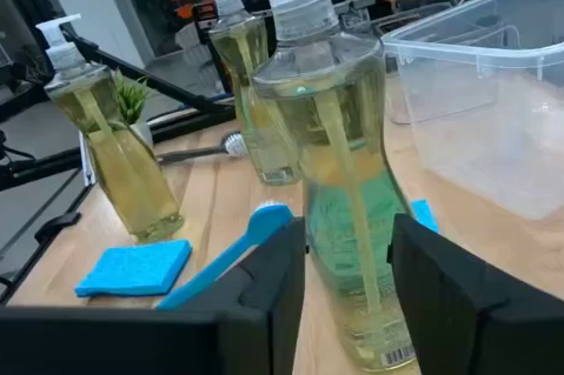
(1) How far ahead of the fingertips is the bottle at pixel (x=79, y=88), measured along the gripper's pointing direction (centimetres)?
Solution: Approximately 27.2cm.
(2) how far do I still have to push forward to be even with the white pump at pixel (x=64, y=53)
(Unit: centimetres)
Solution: 26.5cm along the approach axis.
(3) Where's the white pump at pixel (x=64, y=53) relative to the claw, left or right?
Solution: That's left.
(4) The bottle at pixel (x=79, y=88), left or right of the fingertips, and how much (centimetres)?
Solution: Estimate: 23.4cm to the left.
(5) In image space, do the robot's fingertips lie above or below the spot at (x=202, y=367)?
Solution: In the photo, the robot's fingertips are above the spot at (x=202, y=367).
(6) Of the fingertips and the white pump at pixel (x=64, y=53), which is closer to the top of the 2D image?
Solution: The white pump at pixel (x=64, y=53) is closer to the top edge than the fingertips.
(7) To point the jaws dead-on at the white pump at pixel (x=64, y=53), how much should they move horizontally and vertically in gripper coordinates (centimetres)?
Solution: Go 23.7cm to the left and 3.0cm up.
